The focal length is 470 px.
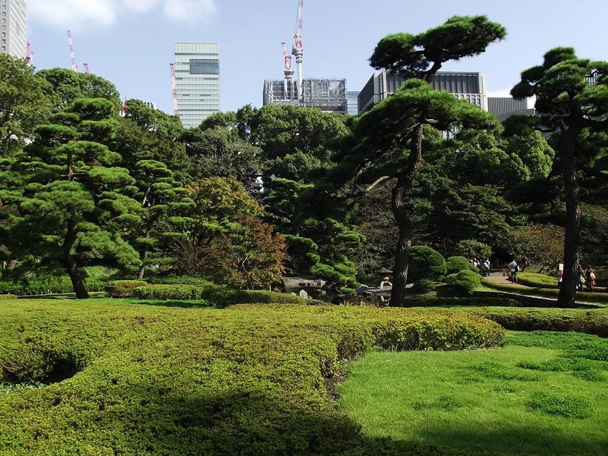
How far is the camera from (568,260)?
10.2 meters

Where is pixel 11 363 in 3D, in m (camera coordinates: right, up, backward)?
(-3.23, -1.49, -5.12)

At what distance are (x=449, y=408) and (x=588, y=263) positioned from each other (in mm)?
17582

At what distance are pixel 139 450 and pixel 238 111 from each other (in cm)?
3166

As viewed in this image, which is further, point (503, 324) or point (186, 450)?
point (503, 324)

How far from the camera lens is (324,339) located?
17.1 ft

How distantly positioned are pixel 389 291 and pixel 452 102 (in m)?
10.3

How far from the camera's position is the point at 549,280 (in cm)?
1885

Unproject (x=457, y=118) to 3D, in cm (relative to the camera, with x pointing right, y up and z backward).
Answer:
(325, 233, -996)

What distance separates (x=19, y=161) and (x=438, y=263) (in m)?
14.5

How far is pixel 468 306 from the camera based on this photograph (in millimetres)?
10202

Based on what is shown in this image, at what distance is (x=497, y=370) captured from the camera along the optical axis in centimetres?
497

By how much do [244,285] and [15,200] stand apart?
25.2ft

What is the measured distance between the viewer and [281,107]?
101ft

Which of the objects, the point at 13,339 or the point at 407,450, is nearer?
the point at 407,450

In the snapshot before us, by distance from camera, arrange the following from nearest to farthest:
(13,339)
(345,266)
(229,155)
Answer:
(13,339) < (345,266) < (229,155)

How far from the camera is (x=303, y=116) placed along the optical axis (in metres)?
30.0

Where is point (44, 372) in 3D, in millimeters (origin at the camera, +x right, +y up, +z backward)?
(-3011, -1669, -5378)

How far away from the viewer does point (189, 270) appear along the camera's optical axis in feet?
61.5

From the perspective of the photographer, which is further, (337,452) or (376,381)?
(376,381)

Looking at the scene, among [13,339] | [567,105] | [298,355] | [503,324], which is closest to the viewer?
[298,355]

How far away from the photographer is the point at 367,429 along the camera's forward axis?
352 cm

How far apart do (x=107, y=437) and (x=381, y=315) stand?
15.6 ft
